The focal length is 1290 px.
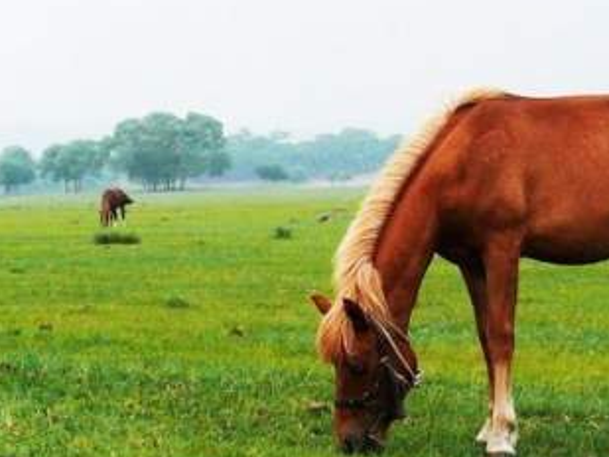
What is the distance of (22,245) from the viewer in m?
38.7

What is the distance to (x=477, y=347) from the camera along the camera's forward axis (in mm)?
15714

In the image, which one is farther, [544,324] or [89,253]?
[89,253]

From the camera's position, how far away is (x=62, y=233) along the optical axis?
4659 cm

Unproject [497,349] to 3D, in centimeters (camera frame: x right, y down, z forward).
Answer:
(137, 87, 917)

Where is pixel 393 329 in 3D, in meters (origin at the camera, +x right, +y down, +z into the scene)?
(0.62, 0.71, 9.04)

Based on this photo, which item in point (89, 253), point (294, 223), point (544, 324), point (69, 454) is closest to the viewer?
point (69, 454)

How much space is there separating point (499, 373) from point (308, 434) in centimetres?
153

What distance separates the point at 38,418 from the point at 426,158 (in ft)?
11.1

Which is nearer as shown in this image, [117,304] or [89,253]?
[117,304]

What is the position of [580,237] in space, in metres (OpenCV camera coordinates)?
(2.02, 0.07, 9.37)

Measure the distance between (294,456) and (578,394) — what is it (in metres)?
3.80

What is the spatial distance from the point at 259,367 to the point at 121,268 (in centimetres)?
1584

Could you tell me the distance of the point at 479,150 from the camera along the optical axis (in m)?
9.35

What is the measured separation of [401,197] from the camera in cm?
942

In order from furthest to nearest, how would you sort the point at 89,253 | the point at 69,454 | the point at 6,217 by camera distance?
the point at 6,217 > the point at 89,253 > the point at 69,454

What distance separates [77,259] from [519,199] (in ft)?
76.8

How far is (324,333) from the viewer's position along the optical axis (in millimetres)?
8954

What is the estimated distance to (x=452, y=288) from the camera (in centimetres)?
2372

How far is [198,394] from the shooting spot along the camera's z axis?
10978mm

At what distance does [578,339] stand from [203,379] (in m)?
6.37

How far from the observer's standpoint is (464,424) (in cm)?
1017
